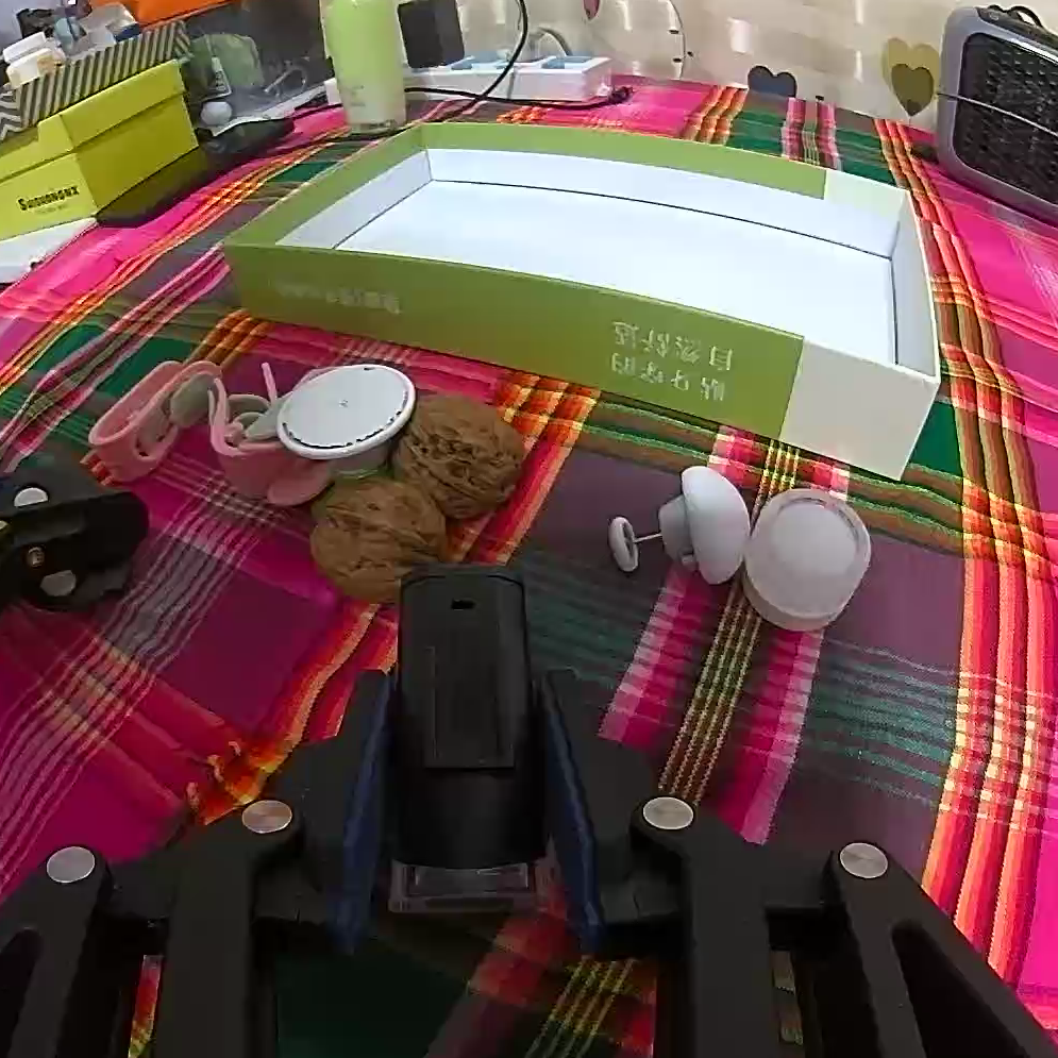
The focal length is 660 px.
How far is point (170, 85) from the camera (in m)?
0.443
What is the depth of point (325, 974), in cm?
9.8
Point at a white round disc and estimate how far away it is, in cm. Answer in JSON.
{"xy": [347, 409], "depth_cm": 15.0}
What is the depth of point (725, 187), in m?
0.242
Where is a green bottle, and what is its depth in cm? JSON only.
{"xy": [358, 21], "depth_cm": 35.2}
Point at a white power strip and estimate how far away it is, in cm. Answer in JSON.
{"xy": [583, 79], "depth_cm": 40.3}
